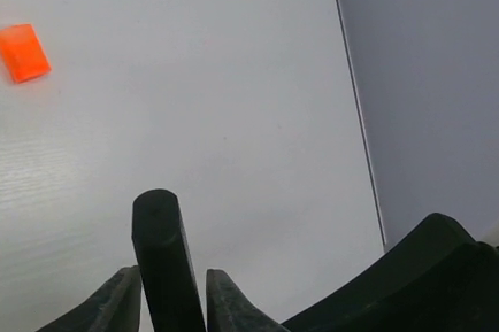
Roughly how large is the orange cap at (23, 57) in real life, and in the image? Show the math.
Physical span: about 3.2 cm
Edge pixels: (10, 27), (33, 77)
Span in the image = sqrt((33 - 10)^2 + (77 - 27)^2) = 55 px
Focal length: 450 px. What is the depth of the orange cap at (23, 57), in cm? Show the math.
Distance = focal length * physical span / span in the image = 450 * 3.2 / 55 = 26.2 cm
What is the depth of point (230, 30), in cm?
44.0
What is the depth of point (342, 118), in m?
0.586
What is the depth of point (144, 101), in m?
0.357
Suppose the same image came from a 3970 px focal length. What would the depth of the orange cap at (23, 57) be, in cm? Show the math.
Distance = focal length * physical span / span in the image = 3970 * 3.2 / 55 = 231.0 cm
